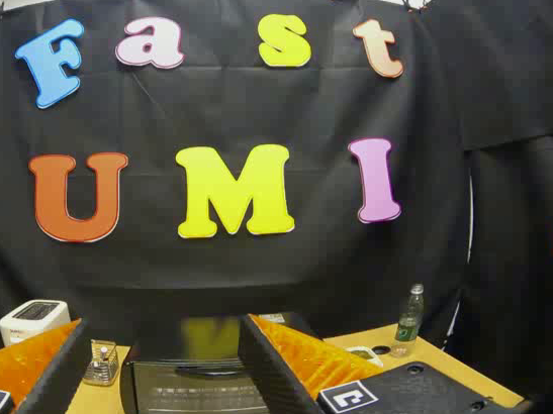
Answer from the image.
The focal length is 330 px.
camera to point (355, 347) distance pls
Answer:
~73.6 centimeters
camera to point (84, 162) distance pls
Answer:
~76.6 centimeters
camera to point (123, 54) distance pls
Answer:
~79.1 centimeters
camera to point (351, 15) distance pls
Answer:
~100.7 centimeters
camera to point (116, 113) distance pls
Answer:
~79.6 centimeters
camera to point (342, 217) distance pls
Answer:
~93.3 centimeters
